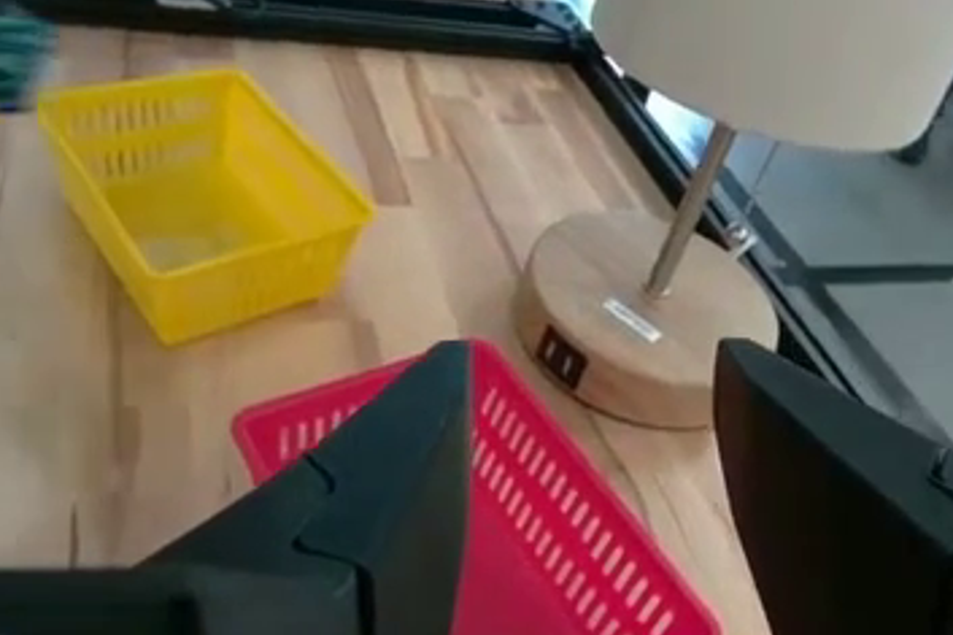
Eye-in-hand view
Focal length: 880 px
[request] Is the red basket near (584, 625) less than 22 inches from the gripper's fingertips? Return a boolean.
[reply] True
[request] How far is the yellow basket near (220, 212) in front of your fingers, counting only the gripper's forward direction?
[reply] The remaining forward travel before the fingers are even with the yellow basket near (220, 212) is 36.3 centimetres.
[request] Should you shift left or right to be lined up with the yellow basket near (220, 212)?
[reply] From the hand's current position, the yellow basket near (220, 212) is to the left.
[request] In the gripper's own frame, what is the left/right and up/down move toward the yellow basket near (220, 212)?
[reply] To line the gripper up with the yellow basket near (220, 212) in its own frame, it should move 18.3 centimetres left and 10.1 centimetres down.
